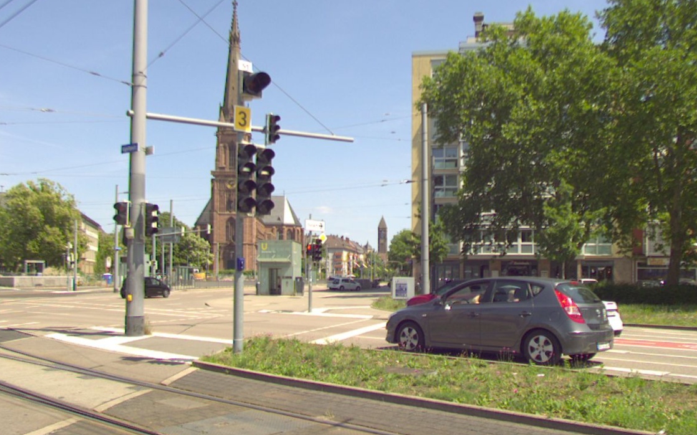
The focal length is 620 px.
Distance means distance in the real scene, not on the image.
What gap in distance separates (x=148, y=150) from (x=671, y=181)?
33.6 meters

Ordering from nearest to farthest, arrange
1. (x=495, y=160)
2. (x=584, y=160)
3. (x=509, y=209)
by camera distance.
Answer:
1. (x=584, y=160)
2. (x=509, y=209)
3. (x=495, y=160)

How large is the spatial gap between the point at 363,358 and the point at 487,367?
185cm

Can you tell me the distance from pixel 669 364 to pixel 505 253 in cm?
4069

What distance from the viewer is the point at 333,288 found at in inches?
2859

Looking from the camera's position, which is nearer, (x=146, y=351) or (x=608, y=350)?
(x=608, y=350)

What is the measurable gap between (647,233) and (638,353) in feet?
128

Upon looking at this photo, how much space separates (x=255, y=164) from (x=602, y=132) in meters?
29.9

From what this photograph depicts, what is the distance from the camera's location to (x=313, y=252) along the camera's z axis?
28.8 meters

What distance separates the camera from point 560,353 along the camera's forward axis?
9.61 meters

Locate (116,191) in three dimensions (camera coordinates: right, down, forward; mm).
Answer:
(-19898, -2094, 53973)

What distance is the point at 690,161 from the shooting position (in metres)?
32.2

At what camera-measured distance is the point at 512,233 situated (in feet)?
156

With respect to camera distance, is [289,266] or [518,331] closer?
[518,331]

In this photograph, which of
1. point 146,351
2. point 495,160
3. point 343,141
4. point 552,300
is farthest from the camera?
point 495,160

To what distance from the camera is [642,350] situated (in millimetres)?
13066

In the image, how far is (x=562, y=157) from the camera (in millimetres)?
33963

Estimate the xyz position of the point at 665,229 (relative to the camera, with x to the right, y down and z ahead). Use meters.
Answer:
(23.06, 0.91, 45.06)

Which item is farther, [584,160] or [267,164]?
[584,160]

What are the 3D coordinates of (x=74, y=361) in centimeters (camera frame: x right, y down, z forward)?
(-491, 252, 1105)

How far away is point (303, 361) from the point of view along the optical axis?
9.77 metres

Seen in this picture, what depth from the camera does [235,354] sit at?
35.9 feet

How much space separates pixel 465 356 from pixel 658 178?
28.9 meters
